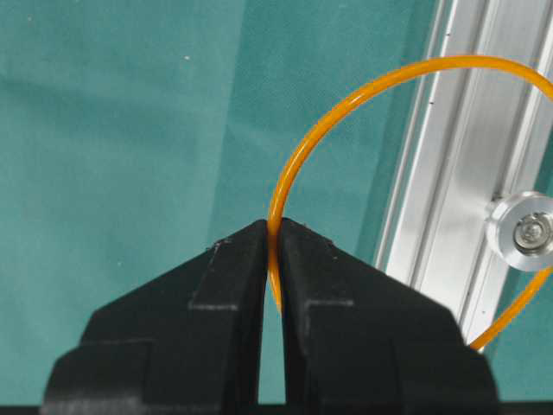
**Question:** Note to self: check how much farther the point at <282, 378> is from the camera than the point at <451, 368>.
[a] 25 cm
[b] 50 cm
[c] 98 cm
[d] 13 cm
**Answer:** a

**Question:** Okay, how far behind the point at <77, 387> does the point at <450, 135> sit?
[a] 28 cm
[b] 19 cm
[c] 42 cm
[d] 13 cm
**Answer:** b

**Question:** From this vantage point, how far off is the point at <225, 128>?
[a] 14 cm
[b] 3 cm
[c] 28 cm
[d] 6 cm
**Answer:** c

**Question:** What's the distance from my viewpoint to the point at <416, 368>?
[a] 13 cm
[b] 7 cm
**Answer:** b

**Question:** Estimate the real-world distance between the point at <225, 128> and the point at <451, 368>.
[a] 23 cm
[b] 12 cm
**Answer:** a

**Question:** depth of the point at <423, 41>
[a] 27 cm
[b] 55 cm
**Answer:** a

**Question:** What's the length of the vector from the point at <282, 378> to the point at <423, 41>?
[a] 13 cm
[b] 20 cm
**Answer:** b

